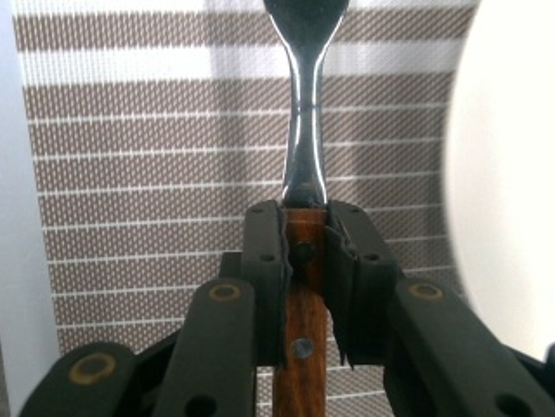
Taking depth into account, what's the distance between the fork located at (306, 157) and point (300, 19)? Roughly is fine.
Answer:
They're about 3 centimeters apart.
Compared with point (229, 242), is point (491, 223) closer to the camera? True or false?
Answer:
true
What depth would a depth sensor at the camera report for the fork located at (306, 157)? Roughly is fine.
Answer:
9 centimeters.
Find the distance between point (229, 242) and point (491, 223). Roughly is fine.
Answer:
About 9 centimeters apart.
